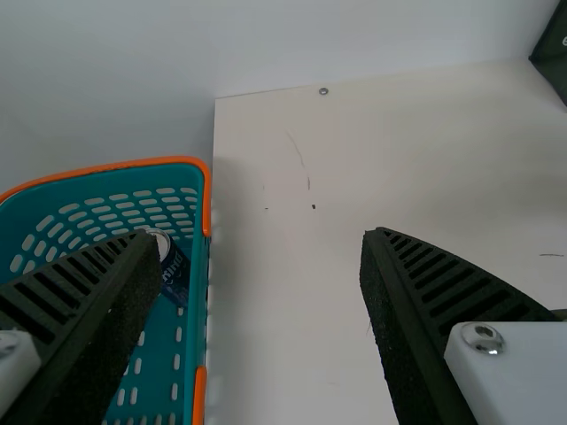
Guess how far the spot at (159, 75) is from the lens. (in cm)
50.3 cm
Find the distance between the spot at (158, 315) and the camera. (in cm)
51.7 cm
Would you say the spot at (291, 235) lies more than 24 cm from where the camera is?
yes
Guess how far the spot at (420, 292) is from the lens. (in cm)
8.7 cm
Determine whether the spot at (73, 204) is positioned farther from the camera than the spot at (438, 332).
yes
